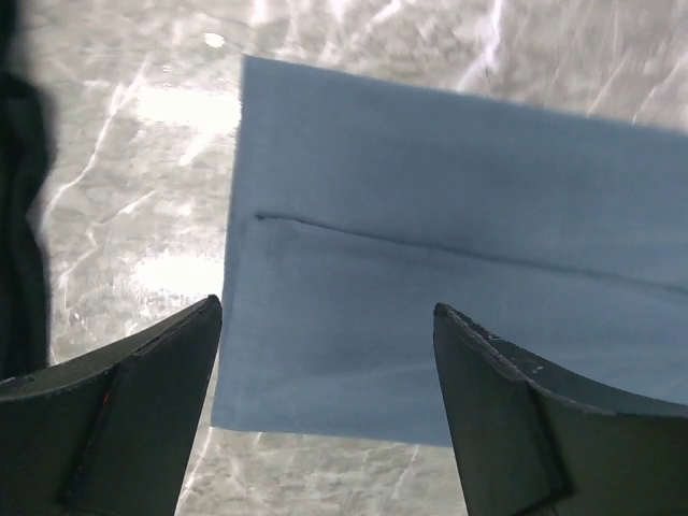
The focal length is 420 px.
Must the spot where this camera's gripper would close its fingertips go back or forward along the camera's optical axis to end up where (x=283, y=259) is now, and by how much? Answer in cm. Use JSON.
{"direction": "forward", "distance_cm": 9.5}

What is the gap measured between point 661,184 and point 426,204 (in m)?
0.135

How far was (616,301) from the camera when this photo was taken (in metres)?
0.254

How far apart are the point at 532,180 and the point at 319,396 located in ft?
0.601

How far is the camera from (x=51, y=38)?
21.4cm

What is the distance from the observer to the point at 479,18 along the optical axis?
0.217 metres

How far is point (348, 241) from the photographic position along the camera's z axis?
0.777ft

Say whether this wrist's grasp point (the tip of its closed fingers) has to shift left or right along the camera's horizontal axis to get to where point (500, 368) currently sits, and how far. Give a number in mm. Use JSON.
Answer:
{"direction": "right", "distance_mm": 39}

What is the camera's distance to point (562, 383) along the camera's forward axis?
0.079 metres

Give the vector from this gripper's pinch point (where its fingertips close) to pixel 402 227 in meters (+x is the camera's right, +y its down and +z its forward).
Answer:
(0.040, -0.037, 0.090)

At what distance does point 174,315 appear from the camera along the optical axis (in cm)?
12.4

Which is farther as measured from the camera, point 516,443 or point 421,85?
point 421,85

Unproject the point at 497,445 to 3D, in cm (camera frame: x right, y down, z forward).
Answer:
(3.2, 3.9, 8.8)

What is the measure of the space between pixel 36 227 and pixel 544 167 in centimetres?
29.0

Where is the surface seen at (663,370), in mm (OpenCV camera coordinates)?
(207, 71, 268)

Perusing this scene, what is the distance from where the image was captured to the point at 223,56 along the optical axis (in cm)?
21.8

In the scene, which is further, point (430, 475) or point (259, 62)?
point (430, 475)

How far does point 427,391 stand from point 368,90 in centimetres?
18.4

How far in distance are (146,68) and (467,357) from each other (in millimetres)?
215

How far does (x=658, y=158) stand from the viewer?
0.233m

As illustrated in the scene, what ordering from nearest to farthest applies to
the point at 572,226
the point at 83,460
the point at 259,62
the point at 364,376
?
1. the point at 83,460
2. the point at 259,62
3. the point at 572,226
4. the point at 364,376

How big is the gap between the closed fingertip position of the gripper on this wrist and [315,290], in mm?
101

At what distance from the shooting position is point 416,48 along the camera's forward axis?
0.220m

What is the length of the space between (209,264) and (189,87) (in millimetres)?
98

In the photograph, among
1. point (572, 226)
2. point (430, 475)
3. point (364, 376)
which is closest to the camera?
point (572, 226)

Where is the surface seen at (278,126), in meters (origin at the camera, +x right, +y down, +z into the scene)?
(-0.034, -0.073, 0.227)

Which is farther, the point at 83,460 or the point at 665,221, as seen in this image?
the point at 665,221
